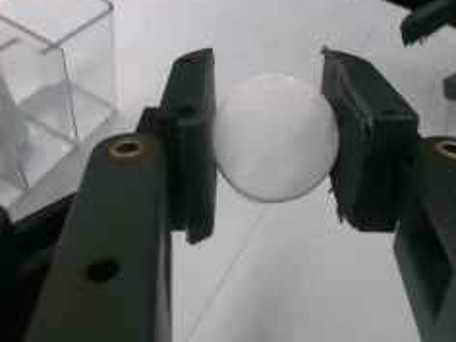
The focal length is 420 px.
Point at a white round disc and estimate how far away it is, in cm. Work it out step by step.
Location: (275, 120)
Edges: (277, 76), (277, 201)
Apparent size = 201 - 76 = 125 px
Real size ≈ 3.0 cm
Depth = focal length · real size / apparent size = 420 · 3.0 / 125 = 10.1 cm
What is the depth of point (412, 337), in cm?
22.5
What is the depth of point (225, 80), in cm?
34.3
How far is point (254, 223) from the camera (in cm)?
25.6
